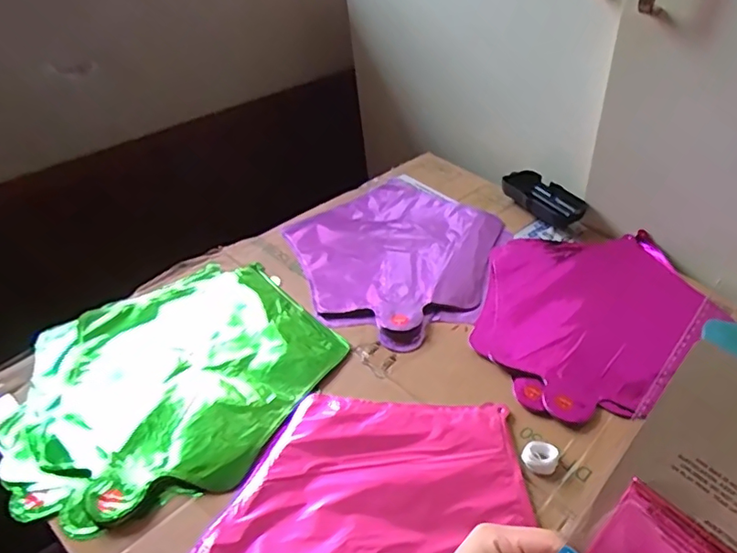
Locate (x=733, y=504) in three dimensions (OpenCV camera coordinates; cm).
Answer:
(14.3, 8.9, 18.5)

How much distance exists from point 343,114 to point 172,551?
2.609ft

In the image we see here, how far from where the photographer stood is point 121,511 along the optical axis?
40.9 centimetres

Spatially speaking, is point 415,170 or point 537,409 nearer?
point 537,409

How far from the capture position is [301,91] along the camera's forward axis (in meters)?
1.008

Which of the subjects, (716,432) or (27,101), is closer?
(716,432)

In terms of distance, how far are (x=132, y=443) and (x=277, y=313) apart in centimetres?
16.8

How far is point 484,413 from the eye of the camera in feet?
1.418

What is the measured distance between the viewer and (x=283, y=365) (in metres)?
0.501

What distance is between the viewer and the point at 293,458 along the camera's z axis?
426 millimetres

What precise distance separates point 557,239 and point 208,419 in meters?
0.421

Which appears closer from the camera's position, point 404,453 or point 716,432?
point 716,432

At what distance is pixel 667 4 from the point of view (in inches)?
18.55

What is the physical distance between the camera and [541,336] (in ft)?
1.605

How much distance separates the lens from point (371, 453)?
0.419 m

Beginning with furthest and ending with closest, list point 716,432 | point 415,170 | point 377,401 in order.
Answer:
point 415,170 > point 377,401 > point 716,432

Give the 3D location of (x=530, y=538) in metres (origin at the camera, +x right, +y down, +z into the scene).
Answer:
(0.082, 0.133, 0.255)

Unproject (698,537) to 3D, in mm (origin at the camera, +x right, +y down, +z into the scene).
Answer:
(133, 105, 192)

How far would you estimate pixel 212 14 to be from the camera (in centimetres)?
96.9

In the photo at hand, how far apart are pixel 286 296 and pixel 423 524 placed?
0.915 feet

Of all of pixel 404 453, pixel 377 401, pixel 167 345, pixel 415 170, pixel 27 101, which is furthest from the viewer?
pixel 27 101

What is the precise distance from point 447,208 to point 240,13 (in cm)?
55.1

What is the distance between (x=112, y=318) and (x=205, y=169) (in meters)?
0.458
